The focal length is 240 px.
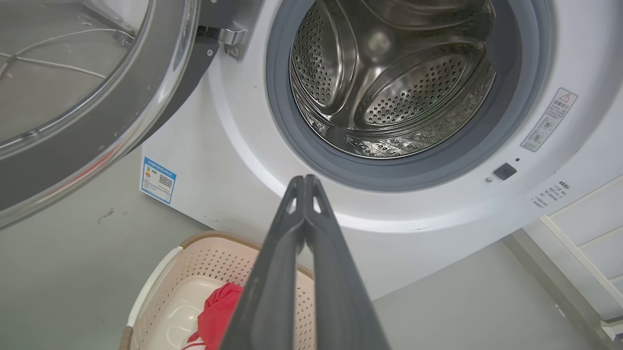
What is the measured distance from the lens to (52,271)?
0.39m

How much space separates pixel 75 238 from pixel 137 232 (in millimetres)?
101

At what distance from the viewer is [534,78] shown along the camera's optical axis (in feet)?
0.88

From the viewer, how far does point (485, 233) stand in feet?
1.28

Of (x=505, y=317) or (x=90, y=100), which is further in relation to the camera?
(x=505, y=317)

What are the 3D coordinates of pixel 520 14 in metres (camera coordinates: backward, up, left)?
(-0.239, 0.163, -0.222)

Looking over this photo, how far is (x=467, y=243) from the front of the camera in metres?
0.41

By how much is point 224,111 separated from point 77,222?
38.6cm

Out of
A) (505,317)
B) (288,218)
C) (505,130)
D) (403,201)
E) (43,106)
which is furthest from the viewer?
(505,317)

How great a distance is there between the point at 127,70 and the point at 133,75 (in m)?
0.01

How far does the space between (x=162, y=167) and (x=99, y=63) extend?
29.9cm

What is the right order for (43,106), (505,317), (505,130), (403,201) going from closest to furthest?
1. (43,106)
2. (505,130)
3. (403,201)
4. (505,317)

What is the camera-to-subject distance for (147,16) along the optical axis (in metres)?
0.17

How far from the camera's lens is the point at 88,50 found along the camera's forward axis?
0.19m

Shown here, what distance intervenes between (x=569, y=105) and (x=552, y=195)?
130 mm

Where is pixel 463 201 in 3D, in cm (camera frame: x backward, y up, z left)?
(-38.7, -5.4, -25.0)

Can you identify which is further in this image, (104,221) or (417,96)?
(417,96)

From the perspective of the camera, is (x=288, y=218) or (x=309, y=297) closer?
(x=288, y=218)

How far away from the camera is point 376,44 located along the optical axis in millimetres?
632

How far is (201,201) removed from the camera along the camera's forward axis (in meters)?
0.50

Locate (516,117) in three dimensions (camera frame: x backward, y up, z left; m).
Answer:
(-0.296, 0.066, -0.263)

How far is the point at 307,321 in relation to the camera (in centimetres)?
45.4

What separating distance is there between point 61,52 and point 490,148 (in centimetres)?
47.3
